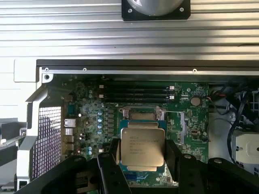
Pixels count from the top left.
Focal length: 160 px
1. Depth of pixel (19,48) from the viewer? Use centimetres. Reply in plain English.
The depth of pixel (19,48) is 39.1 cm.
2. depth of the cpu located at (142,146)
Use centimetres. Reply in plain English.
The z-distance from the camera to the cpu located at (142,146) is 13.7 cm.
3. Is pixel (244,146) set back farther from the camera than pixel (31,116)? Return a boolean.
true
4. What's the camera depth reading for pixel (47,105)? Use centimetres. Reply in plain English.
Pixel (47,105) sits 24.7 cm from the camera.
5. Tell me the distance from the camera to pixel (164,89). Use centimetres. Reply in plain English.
The camera depth at pixel (164,89) is 34.4 cm.
